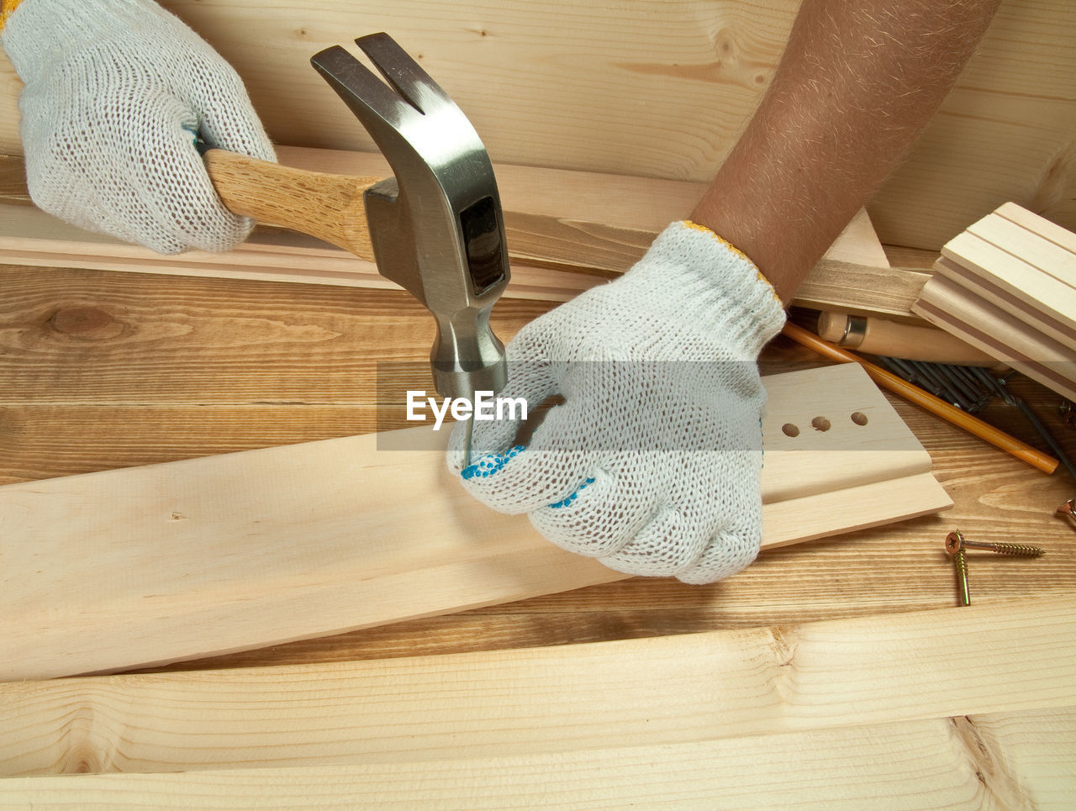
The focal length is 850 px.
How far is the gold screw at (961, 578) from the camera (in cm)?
36.8
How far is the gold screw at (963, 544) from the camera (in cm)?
37.7
